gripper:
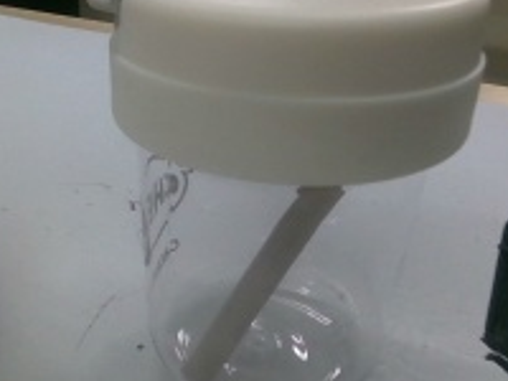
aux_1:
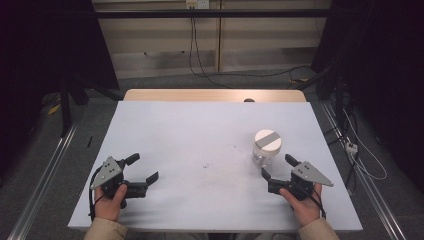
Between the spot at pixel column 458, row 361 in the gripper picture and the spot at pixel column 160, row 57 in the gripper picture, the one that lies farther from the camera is the spot at pixel column 458, row 361 in the gripper picture.
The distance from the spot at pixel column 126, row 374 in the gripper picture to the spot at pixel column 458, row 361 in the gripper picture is eleven centimetres.
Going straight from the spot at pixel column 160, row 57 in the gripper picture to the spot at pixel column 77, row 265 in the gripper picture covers fourteen centimetres.
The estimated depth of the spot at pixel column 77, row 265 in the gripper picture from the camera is twenty-two centimetres.
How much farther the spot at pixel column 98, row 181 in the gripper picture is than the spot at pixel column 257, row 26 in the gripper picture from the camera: nineteen centimetres.
